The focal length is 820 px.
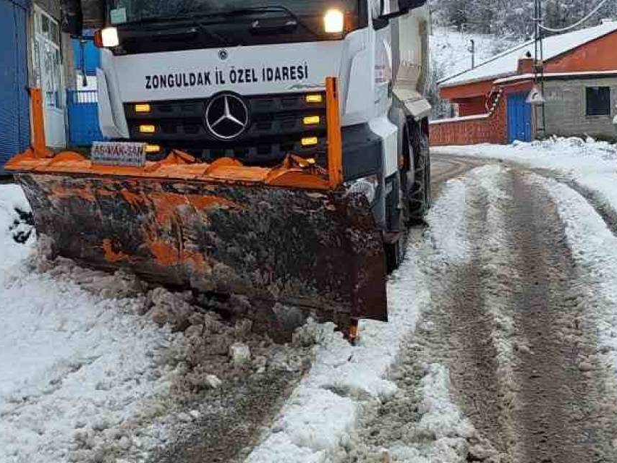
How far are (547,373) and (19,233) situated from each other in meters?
5.76

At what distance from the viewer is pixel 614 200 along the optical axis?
10.9 meters

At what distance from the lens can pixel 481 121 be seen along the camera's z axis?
39681mm

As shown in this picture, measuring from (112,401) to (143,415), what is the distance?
251 millimetres

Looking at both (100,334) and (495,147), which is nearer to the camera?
(100,334)

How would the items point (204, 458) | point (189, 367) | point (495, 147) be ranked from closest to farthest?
point (204, 458)
point (189, 367)
point (495, 147)

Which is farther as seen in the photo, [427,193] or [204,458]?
[427,193]

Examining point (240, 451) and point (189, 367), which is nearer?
point (240, 451)

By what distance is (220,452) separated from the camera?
3657 millimetres

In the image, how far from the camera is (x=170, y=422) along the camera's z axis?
3959 mm

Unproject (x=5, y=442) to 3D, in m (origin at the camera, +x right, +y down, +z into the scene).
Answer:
(-1.37, 0.96, 3.61)

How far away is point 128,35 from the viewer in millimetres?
5966

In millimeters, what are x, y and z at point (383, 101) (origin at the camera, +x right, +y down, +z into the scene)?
(612, -1061, 6733)

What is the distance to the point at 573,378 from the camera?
14.8 feet

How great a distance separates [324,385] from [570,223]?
18.2 ft

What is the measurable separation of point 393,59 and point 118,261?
348 cm

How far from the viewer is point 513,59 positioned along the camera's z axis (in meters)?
42.1

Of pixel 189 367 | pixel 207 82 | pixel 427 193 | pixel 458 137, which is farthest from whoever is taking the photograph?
pixel 458 137

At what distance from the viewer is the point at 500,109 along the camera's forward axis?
38405mm

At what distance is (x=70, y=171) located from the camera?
18.5 feet

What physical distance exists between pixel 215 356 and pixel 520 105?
34.9 metres

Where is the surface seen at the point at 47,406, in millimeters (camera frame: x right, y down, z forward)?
(-1312, 879, 4030)

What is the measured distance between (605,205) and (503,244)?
308 centimetres
